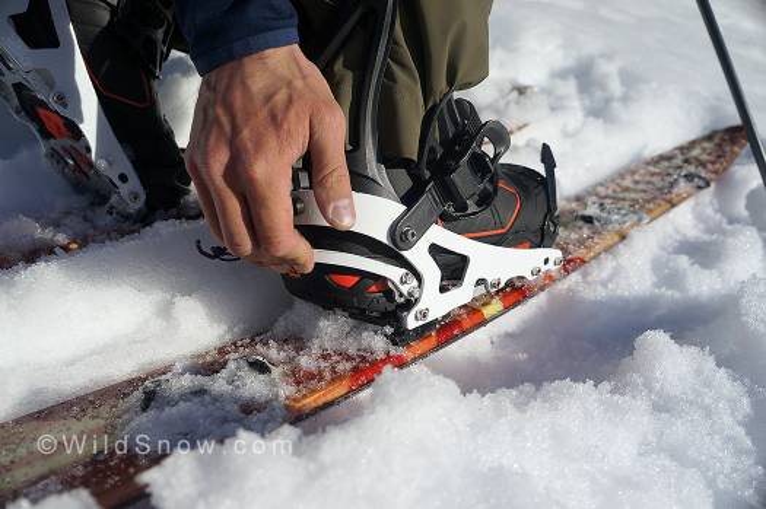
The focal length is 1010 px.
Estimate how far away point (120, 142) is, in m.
0.812
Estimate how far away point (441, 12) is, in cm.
64.8
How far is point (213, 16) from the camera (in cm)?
57.6
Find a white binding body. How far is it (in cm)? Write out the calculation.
Location: (419, 257)
Edge pixels: (296, 222), (556, 266)
Apparent size = sqrt((556 - 296)^2 + (266 - 222)^2) = 264 px
True size ≈ 19.0 cm
Depth = focal length * true size / apparent size = 1010 * 19.0 / 264 = 72.7 cm
